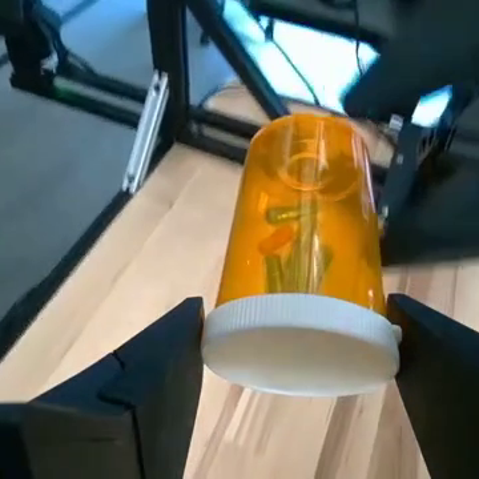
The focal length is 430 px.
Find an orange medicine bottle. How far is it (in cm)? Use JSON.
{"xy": [301, 338], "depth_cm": 8.7}
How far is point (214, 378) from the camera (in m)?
0.421
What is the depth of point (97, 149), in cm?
173.4
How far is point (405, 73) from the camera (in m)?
0.117
